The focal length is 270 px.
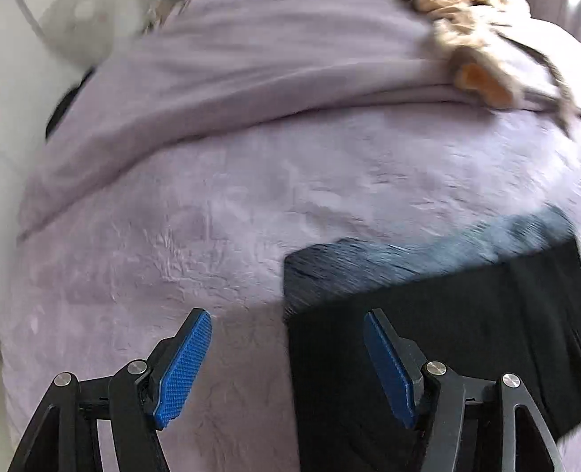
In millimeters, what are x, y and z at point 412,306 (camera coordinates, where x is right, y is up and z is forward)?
(84, -48, 171)

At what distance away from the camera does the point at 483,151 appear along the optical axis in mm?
265

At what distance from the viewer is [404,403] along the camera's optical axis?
0.215 ft

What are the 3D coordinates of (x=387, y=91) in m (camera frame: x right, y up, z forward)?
(0.127, 0.187, 0.305)

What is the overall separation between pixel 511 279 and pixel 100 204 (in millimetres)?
478

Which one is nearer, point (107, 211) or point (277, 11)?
point (107, 211)

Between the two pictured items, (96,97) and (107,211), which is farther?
(96,97)

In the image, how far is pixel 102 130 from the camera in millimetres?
336

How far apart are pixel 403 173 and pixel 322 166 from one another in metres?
0.087

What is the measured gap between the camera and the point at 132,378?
6.5 centimetres

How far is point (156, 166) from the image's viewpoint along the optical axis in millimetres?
323

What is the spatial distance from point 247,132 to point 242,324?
235 millimetres

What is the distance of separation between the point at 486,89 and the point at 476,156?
106 millimetres

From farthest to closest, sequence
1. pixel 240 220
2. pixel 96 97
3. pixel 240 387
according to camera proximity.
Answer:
1. pixel 96 97
2. pixel 240 220
3. pixel 240 387

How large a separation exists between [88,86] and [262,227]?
65.8cm

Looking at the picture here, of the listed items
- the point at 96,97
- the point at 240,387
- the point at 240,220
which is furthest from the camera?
the point at 96,97

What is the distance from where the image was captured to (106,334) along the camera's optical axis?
0.236 meters

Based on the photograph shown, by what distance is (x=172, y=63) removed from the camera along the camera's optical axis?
431 mm

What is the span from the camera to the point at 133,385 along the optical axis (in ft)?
0.206

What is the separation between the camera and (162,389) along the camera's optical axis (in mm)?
65

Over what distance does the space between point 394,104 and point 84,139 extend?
484 mm

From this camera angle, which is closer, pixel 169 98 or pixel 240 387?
pixel 240 387

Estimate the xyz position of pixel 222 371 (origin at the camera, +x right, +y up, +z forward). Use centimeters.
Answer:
(-5.7, -11.4, 20.7)
